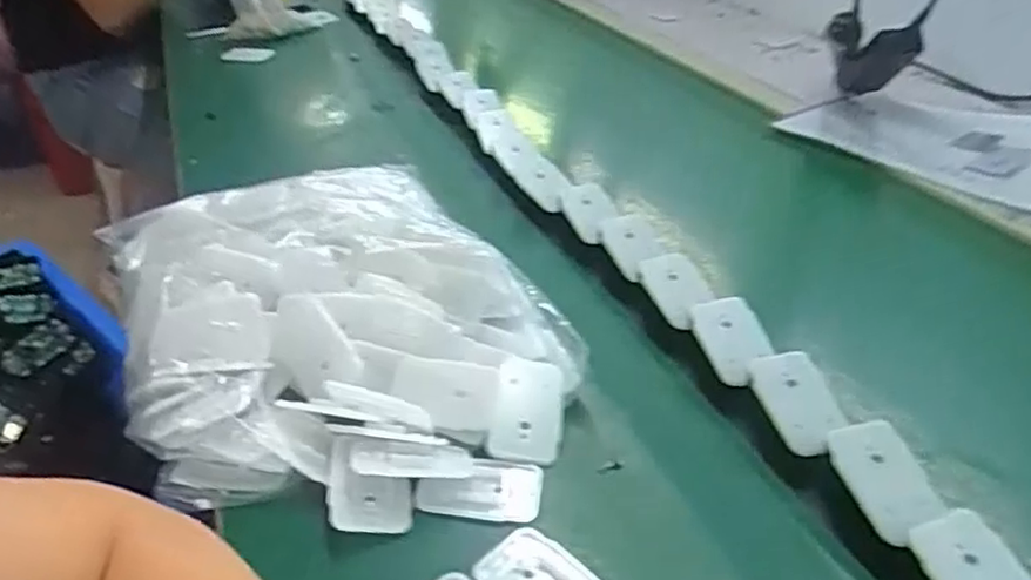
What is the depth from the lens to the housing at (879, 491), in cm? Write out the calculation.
Edges: (832, 430), (908, 544)
True size across the view ≈ 7.7 cm
Apparent size = √((908 − 832)² + (544 − 430)²) = 137 px
Focal length ≈ 790 px
Depth = focal length × true size / apparent size = 790 × 7.7 / 137 = 44.4 cm
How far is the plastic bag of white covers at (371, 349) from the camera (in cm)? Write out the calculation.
Edges: (126, 349), (588, 349)
True size across the view ≈ 32.9 cm
Apparent size = 588 − 126 = 462 px
Depth = focal length × true size / apparent size = 790 × 32.9 / 462 = 56.3 cm
